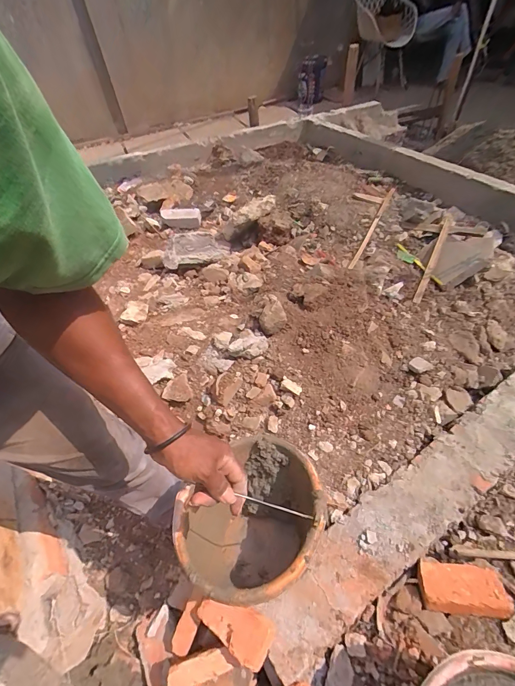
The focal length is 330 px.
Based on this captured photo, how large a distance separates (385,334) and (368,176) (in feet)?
3.14

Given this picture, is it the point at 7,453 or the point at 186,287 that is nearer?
the point at 7,453

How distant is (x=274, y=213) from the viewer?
4.854ft

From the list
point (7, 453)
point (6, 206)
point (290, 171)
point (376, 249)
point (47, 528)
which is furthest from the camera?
point (290, 171)

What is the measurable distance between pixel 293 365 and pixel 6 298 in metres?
0.72

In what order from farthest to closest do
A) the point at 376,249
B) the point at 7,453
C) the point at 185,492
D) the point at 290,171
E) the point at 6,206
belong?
the point at 290,171, the point at 376,249, the point at 185,492, the point at 7,453, the point at 6,206

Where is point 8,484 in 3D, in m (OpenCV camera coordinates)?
(-0.608, 0.345, 0.806)

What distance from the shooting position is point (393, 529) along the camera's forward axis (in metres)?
0.76

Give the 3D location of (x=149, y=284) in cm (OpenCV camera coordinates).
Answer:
(-41.8, -22.9, 128.6)

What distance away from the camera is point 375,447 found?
886 mm

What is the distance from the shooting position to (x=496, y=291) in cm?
123.9

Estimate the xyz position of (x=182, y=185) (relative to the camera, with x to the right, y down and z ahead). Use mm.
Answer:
(-399, -845, 1769)

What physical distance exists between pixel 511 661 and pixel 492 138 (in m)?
1.89

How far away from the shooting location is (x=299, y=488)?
613 millimetres

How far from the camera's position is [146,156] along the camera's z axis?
5.929 feet

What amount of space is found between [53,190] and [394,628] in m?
0.92

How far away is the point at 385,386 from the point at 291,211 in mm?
910

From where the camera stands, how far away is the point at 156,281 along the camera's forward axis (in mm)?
1284

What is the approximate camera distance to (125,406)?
366mm

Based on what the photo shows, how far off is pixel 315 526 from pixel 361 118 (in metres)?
2.13

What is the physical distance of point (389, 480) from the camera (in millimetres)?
836

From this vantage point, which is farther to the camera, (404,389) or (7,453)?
(404,389)

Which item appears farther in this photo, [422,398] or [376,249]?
[376,249]
